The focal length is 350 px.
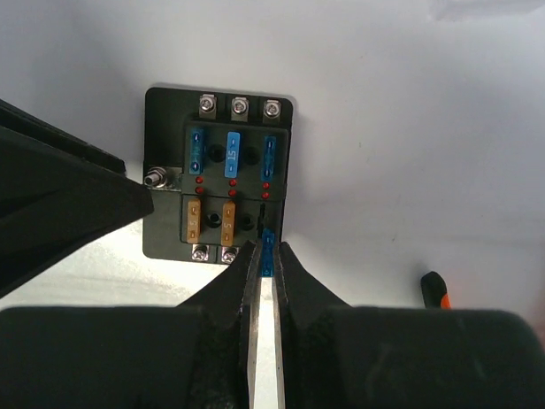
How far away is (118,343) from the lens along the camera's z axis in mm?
31

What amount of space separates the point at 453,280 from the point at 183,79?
174mm

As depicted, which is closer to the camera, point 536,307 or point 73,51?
point 73,51

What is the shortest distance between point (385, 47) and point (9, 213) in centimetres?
16.7

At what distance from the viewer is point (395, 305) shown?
0.189 meters

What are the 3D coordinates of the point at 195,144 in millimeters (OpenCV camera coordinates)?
(-33, -25, 149)

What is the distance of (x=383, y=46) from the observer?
163 millimetres

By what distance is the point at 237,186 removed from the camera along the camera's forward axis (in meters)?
0.154

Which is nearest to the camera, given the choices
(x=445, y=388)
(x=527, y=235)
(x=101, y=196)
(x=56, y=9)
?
(x=445, y=388)

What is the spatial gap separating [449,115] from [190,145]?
12.5 centimetres

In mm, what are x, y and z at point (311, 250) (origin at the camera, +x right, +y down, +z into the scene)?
(21, 24, 183)

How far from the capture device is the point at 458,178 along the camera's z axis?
0.577ft

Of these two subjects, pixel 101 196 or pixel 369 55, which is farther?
pixel 369 55

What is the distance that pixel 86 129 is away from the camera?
170mm

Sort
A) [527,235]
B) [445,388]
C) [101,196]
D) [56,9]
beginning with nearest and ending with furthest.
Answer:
[445,388]
[101,196]
[56,9]
[527,235]

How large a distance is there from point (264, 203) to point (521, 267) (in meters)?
0.145

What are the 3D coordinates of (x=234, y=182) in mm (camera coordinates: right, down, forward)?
(-17, -10, 154)

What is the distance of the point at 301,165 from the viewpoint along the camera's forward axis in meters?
0.174

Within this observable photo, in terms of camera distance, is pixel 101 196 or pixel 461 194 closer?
pixel 101 196

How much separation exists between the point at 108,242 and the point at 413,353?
18.0 cm

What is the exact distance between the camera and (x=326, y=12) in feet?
0.526

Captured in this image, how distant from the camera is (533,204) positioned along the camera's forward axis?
17.9cm

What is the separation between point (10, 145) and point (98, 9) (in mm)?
92
